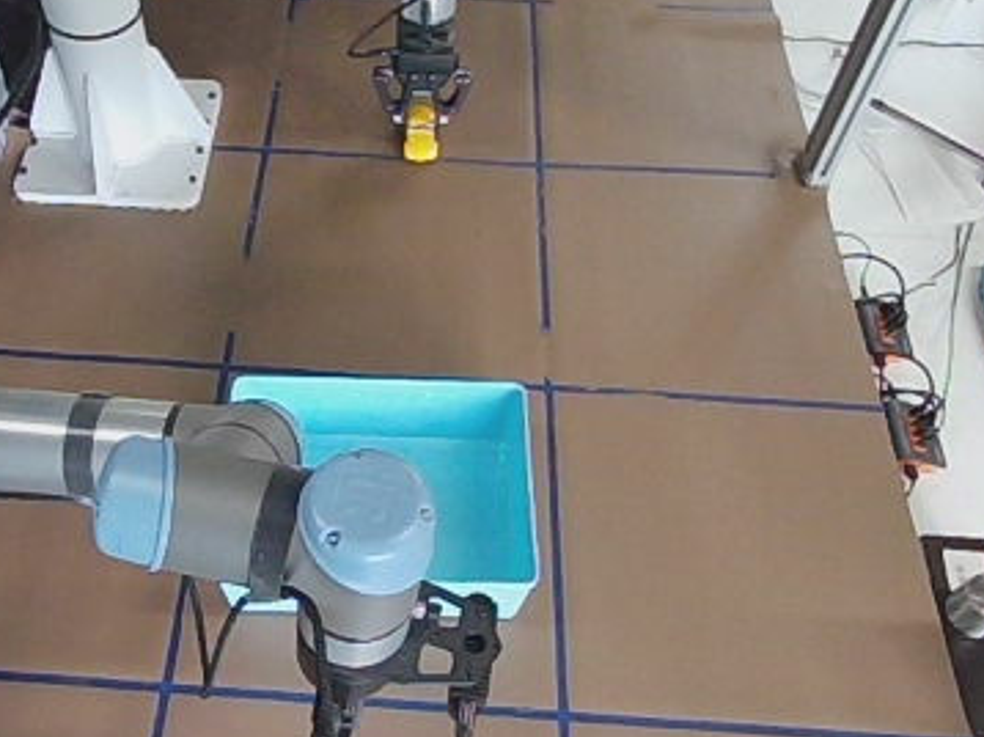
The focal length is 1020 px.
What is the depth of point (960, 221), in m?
1.544
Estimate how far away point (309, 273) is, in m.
1.344
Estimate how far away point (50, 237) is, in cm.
138.5
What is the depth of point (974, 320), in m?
1.436
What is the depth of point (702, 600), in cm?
108.0
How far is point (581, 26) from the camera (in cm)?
165.1
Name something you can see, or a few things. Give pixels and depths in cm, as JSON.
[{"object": "silver metal cup", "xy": [977, 606], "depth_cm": 108.3}]
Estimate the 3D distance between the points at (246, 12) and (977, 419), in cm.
125.1
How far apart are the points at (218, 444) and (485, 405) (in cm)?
57.9
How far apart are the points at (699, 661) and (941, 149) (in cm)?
105.3
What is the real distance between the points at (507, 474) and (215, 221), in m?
0.550
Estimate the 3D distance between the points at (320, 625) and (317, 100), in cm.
111.0
